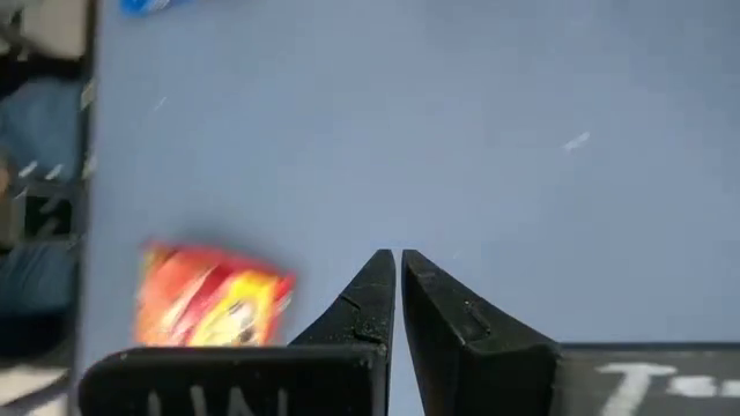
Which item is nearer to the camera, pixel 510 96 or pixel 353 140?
pixel 510 96

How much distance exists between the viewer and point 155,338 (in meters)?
0.26

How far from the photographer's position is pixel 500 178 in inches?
9.07

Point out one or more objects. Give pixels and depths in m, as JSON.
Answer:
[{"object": "orange-red packet", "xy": [208, 297], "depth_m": 0.251}]

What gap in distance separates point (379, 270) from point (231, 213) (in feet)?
0.73

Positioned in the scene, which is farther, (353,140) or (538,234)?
(353,140)

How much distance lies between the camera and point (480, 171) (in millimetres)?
234

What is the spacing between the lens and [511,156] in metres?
0.23

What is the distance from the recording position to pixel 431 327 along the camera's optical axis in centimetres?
7.4

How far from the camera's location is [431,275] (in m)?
0.09

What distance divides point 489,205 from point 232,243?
185 mm

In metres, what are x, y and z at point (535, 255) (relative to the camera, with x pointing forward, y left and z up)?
(0.221, -0.098, -0.027)

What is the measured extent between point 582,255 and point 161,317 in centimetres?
26.7

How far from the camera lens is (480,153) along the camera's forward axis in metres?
0.23

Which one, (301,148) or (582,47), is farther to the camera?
(301,148)

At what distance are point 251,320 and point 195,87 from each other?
194mm

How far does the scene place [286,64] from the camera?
28.3cm

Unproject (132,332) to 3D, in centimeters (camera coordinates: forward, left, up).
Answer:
(30.9, 19.2, -10.0)
